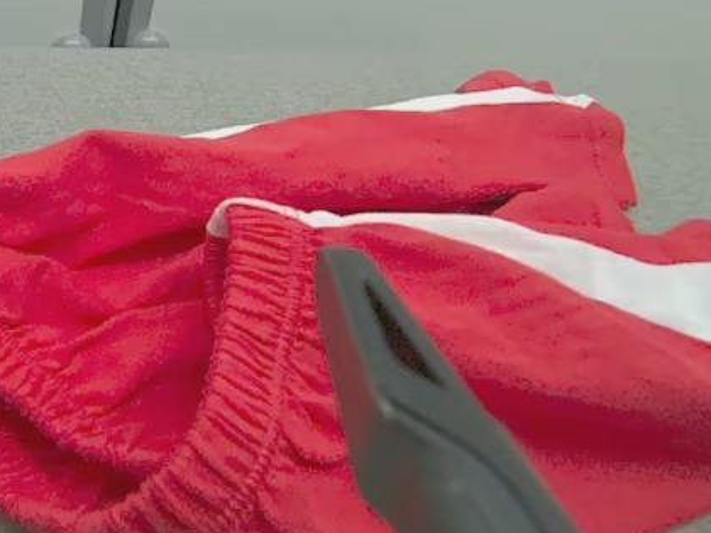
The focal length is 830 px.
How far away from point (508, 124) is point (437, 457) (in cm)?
25.1

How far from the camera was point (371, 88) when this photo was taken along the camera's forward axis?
16.01 inches

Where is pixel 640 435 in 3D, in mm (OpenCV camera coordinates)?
(65, 40, 216)

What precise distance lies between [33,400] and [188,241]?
0.222 feet

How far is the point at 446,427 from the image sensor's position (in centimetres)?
8.0

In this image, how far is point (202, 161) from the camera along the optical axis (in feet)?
0.722

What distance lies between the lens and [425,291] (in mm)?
204

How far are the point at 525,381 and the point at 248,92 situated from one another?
0.699ft

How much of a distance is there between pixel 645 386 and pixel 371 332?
0.447ft

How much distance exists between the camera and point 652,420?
0.214 m

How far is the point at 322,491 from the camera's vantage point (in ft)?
0.534

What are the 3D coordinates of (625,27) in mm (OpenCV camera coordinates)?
(284, -258, 956)

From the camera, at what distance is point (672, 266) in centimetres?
25.9

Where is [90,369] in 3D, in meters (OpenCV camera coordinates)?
(-0.061, 0.024, 0.186)

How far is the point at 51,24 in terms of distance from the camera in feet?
2.054

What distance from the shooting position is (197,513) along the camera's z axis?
0.152 meters
